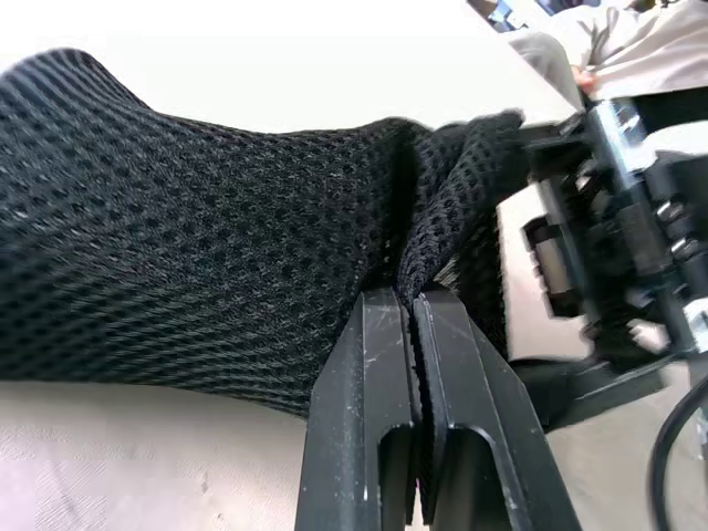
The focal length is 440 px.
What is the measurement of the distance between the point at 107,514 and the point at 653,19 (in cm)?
127.4

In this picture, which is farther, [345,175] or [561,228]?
[561,228]

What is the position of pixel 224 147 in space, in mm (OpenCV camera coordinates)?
(-28, -26, 95)

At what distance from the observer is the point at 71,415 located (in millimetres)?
99

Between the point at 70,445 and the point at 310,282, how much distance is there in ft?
0.218

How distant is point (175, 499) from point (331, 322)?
0.191ft

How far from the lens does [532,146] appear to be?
126mm

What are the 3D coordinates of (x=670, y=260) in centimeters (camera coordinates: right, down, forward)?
(8.2, -0.2, 11.2)

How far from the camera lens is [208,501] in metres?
0.104

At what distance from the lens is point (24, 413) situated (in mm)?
95

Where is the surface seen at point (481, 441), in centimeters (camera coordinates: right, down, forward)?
(1.7, 2.3, 5.7)

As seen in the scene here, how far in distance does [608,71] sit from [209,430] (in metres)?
1.158

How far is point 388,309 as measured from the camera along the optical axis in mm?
78

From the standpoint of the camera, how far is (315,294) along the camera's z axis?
0.296ft

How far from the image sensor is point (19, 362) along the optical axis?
9.7 cm

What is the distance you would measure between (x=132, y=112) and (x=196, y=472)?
0.087 m

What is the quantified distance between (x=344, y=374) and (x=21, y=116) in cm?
8.8

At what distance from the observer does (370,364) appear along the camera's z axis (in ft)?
0.213

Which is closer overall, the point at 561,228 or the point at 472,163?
the point at 472,163

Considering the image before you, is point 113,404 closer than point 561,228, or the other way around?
point 113,404

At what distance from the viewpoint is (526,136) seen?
125mm
